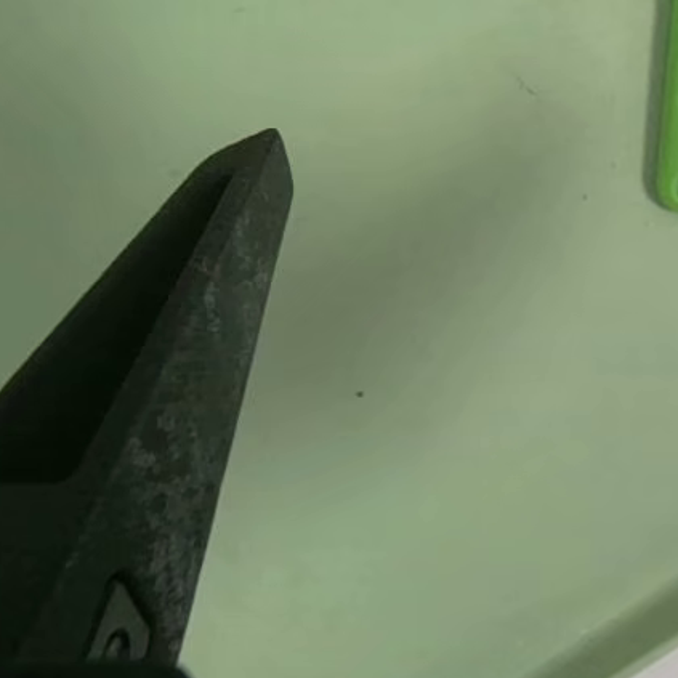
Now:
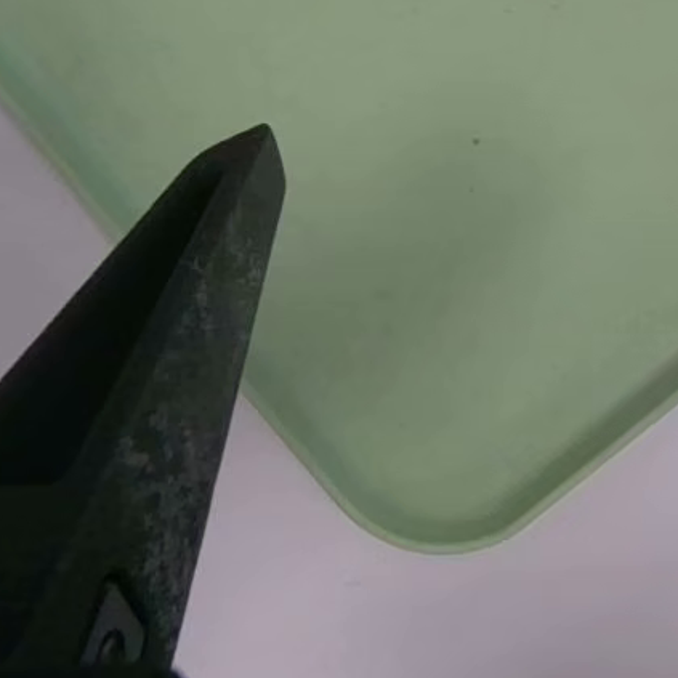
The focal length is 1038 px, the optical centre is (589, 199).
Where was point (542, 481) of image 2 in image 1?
out of view
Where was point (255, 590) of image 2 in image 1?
out of view
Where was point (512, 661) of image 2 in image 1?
out of view
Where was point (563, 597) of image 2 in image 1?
out of view
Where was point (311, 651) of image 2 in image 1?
out of view
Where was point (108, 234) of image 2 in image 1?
out of view
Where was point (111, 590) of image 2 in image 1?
on the gripper
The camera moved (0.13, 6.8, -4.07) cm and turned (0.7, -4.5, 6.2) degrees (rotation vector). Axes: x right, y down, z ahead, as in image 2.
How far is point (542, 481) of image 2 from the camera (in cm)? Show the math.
Match in image 1: out of view, so can't triangulate
Estimated depth ≈ 28.2 cm
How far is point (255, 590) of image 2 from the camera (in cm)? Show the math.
Match in image 1: out of view, so can't triangulate
Estimated depth ≈ 28.7 cm
